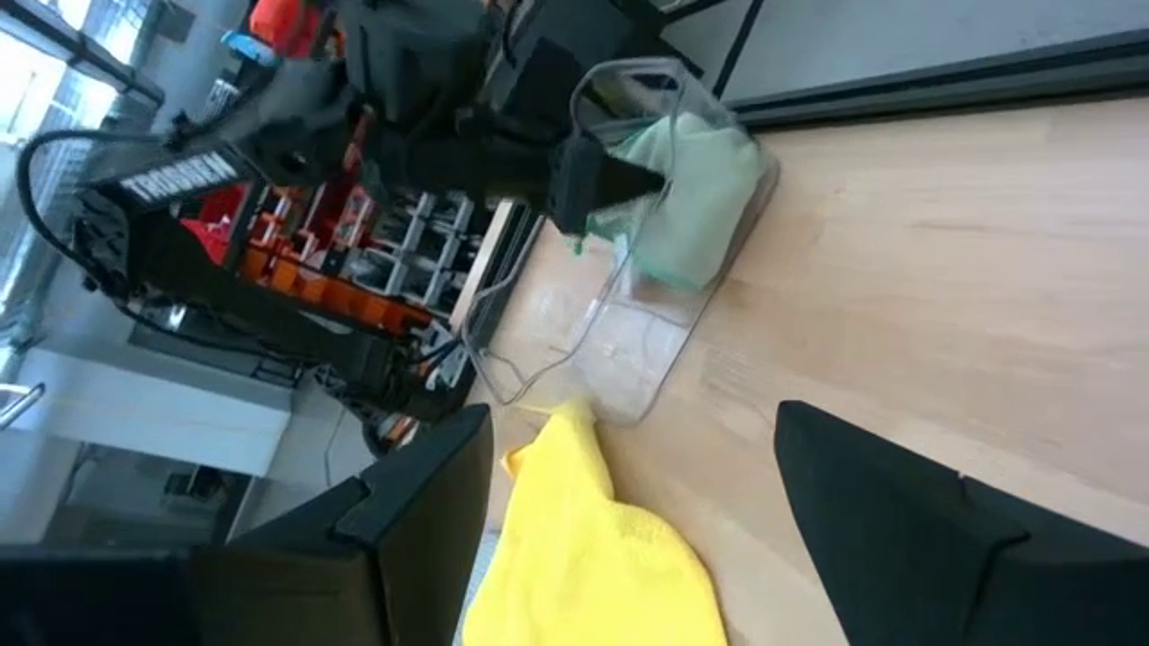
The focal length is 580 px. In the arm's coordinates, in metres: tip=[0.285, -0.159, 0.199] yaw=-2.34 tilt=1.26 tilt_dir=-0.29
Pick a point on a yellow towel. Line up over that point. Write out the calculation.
Yellow towel: pixel (596, 580)
Going straight down, the gripper lands at: (1092, 586)
Gap right in the image ≈ -0.253 m
Gap up in the image ≈ 0.047 m
Image right, in the arm's axes = (cos(yaw), sin(yaw)) = (cos(-2.34), sin(-2.34)) = (-0.696, -0.718)
Image up, in the arm's axes = (-sin(yaw), cos(yaw)) = (0.718, -0.696)
Move = gap right * image right + gap up * image up = -0.253 * (-0.696, -0.718) + 0.047 * (0.718, -0.696) = (0.210, 0.149) m
Goal = tip + move = (0.285, -0.159) + (0.210, 0.149) = (0.495, -0.010) m
Length of the move = sqrt(0.210^2 + 0.149^2) = 0.257 m
Lined up before the move (within 0.02 m)? 0.257 >= 0.02, so no
